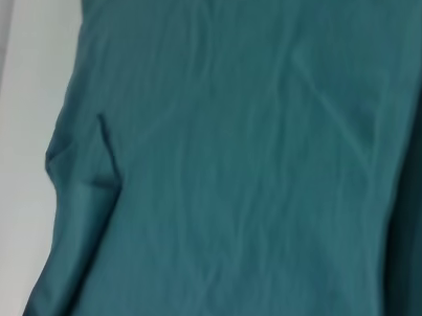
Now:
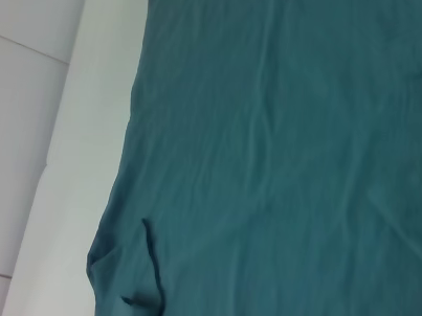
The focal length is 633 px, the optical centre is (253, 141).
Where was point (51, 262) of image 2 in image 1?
[5, 271]
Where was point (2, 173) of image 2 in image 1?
out of view
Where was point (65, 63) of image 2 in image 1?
[3, 50]
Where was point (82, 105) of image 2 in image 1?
[24, 96]
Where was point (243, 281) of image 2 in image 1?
[213, 309]
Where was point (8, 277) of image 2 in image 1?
out of view
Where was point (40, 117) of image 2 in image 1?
out of view
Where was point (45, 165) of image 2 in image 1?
out of view
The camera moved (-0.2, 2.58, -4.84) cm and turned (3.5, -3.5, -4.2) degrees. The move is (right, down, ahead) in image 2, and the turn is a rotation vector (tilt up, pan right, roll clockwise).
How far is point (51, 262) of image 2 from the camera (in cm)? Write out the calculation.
In image 1: (5, 271)
Lens distortion: small
Without the rotation = (5, 271) rotated by (-3.5, 3.5, 4.2) degrees = (35, 291)
Shift in y = 291 - 262 = 29 px
Pixels from centre = 291 - 141 = 150 px
Depth = (focal length × move down - pixels from centre × move ahead) / shift = (633 × 2.58 - 150 × (-4.84)) / 29 = (1633.14 - (-726)) / 29 = 2359.14 / 29 = 81.3 cm
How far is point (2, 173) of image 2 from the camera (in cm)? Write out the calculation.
In image 1: out of view, so can't triangulate
Estimated depth ≈ 100.7 cm
